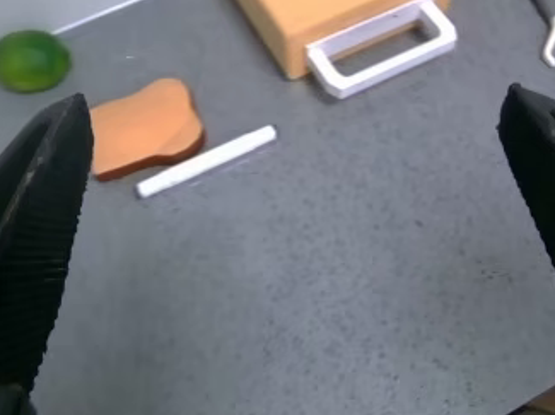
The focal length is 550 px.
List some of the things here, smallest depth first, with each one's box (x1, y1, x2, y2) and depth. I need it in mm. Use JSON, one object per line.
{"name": "white marker", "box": [137, 126, 277, 198], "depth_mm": 536}
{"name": "brown toy bread slice", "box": [91, 79, 205, 181], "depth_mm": 548}

